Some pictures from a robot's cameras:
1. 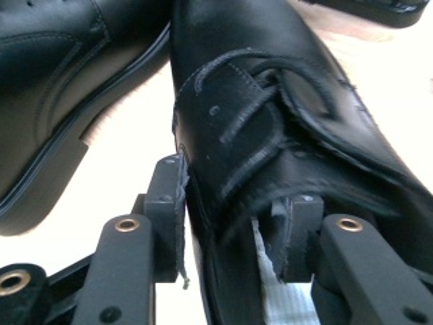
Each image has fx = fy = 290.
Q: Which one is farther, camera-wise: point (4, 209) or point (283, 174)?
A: The farther one is point (4, 209).
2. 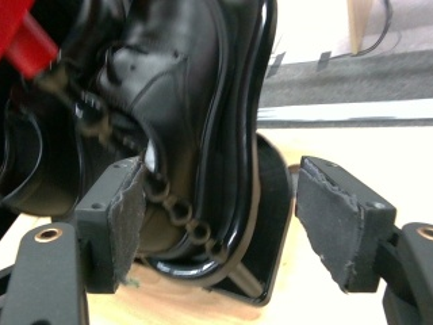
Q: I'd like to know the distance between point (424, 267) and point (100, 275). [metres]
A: It's about 0.071 m.
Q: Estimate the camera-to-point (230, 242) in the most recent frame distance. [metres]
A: Somewhere near 0.230 m.
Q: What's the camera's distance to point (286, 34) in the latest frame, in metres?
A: Close to 1.847 m.
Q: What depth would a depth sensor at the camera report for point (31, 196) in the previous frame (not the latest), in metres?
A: The depth is 0.187 m.
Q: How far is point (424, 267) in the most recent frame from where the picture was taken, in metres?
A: Point (424, 267) in the most recent frame sits about 0.060 m away.
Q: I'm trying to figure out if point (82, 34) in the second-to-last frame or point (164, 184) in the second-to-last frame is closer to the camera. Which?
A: That's point (164, 184) in the second-to-last frame.
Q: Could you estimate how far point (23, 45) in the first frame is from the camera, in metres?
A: I'd estimate 0.145 m.
